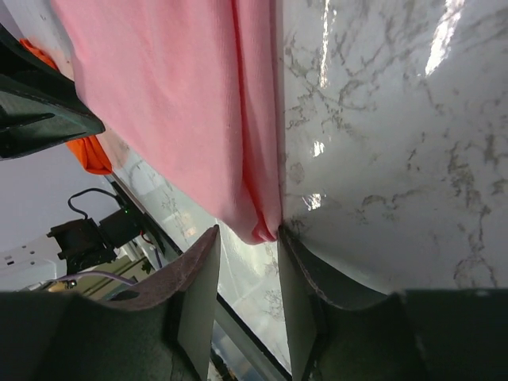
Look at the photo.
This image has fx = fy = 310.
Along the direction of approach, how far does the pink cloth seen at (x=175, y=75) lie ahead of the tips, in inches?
1.6 inches
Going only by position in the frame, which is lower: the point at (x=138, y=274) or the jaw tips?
The point at (x=138, y=274)
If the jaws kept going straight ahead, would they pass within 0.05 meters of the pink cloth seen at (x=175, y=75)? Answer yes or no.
No
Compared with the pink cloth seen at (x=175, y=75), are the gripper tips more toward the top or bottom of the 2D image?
Bottom
